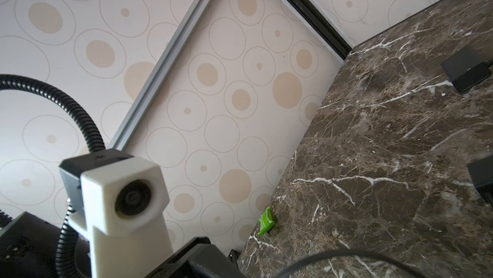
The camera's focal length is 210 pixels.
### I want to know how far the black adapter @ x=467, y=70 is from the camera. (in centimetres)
26.4

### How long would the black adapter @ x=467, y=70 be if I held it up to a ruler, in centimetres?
5.2

